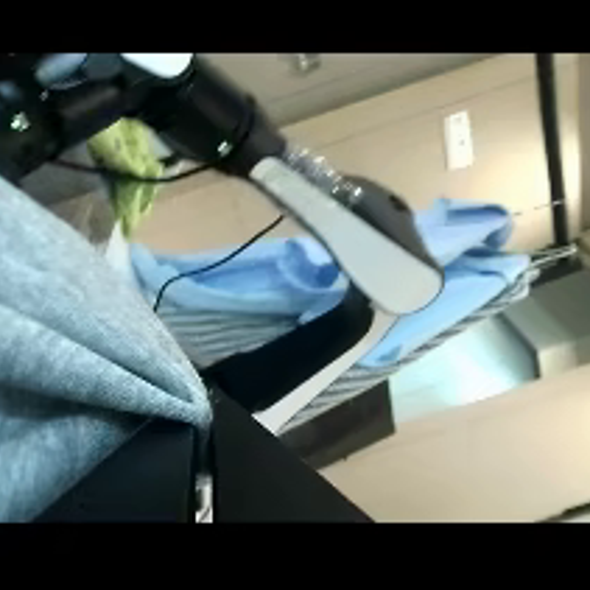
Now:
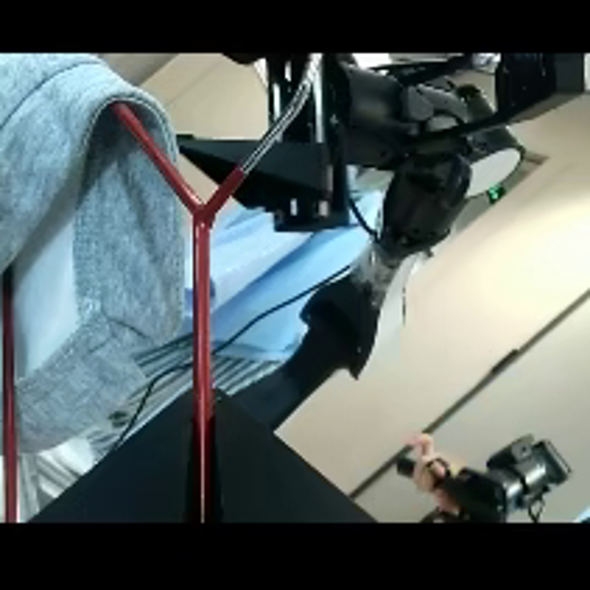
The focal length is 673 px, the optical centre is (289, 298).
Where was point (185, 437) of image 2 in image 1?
on the gripper
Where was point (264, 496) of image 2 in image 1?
on the gripper
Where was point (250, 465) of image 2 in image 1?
on the gripper
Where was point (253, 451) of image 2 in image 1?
on the gripper
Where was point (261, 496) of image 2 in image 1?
on the gripper
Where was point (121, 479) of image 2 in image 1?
on the gripper
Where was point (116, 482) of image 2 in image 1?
on the gripper
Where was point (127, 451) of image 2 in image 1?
on the gripper
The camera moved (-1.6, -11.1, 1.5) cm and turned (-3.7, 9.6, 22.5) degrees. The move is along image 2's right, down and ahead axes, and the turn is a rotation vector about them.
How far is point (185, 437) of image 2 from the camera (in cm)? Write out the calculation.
Match in image 1: it moves with the camera, so can't triangulate
Depth by eye: about 12.6 cm
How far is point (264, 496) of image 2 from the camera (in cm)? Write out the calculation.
Match in image 1: it moves with the camera, so can't triangulate
Depth by eye: about 10.5 cm
